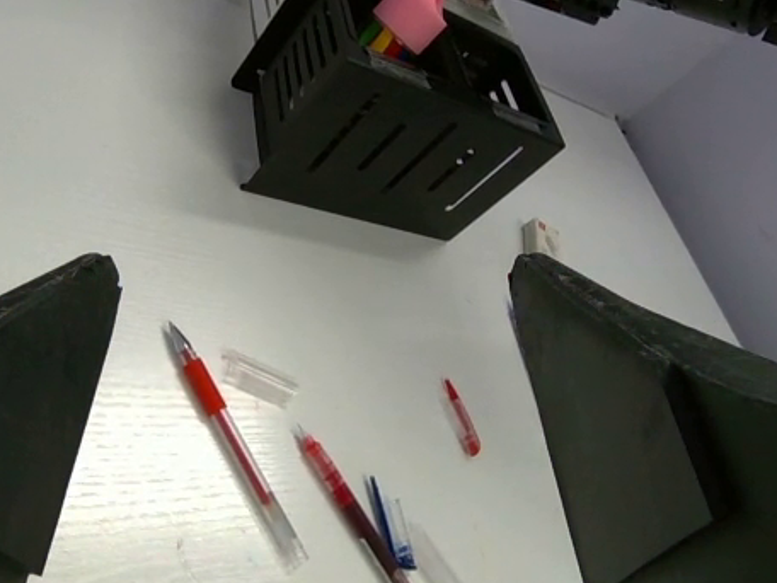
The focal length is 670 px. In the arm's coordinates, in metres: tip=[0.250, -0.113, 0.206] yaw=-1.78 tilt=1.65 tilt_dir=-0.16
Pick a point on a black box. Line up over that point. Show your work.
Black box: pixel (370, 137)
Where the gripper would land: (61, 527)
Gap right in the picture: about 0.106 m
Gap up in the picture: about 0.227 m
Picture right, in the arm's axes = (cos(yaw), sin(yaw)) = (cos(-1.78), sin(-1.78)) = (-0.208, -0.978)
Picture up, in the arm's axes = (-sin(yaw), cos(yaw)) = (0.978, -0.208)
Move = gap right * picture right + gap up * picture up = 0.106 * (-0.208, -0.978) + 0.227 * (0.978, -0.208) = (0.200, -0.151) m
Goal = tip + move = (0.250, -0.113) + (0.200, -0.151) = (0.450, -0.264) m
Length of the move = sqrt(0.200^2 + (-0.151)^2) = 0.251 m
Lined up before moving (within 0.02 m)? 0.251 >= 0.02, so no
